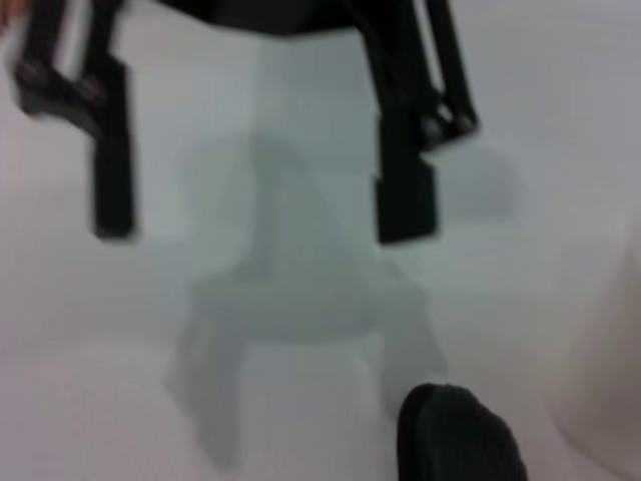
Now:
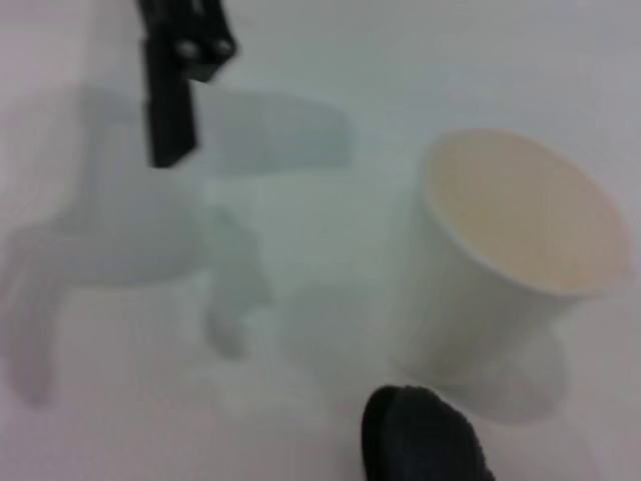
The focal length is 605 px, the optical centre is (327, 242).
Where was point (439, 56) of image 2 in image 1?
[590, 89]
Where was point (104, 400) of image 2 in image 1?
[270, 447]
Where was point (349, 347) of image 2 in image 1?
[510, 409]
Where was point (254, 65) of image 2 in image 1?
hidden
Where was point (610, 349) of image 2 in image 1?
out of view
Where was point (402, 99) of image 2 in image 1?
[553, 136]
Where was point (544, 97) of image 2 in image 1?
out of view
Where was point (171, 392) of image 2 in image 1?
[333, 444]
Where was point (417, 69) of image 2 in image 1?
[567, 103]
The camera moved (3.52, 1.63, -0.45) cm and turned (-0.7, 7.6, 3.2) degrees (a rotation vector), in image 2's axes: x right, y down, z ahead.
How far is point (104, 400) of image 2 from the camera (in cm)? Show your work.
Same point in image 1: (270, 447)
Lens distortion: small
Corrected for the turn = (270, 447) rotated by (0.7, -7.6, -3.2) degrees = (200, 448)
Parallax in x = 200 - 104 = 96 px
Pixels from centre = 200 - 327 = -127 px
Depth = (focal length × move right - pixels from centre × move ahead) / parallax = (605 × 3.52 - (-127) × (-0.45)) / 96 = (2129.6 - 57.15) / 96 = 2072.45 / 96 = 21.6 cm
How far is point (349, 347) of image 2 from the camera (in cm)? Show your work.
Same point in image 1: (510, 409)
Lens distortion: small
Corrected for the turn = (510, 409) rotated by (0.7, -7.6, -3.2) degrees = (433, 388)
Parallax in x = 433 - 349 = 84 px
Pixels from centre = 433 - 327 = 106 px
Depth = (focal length × move right - pixels from centre × move ahead) / parallax = (605 × 3.52 - 106 × (-0.45)) / 84 = (2129.6 - (-47.7)) / 84 = 2177.3 / 84 = 25.9 cm
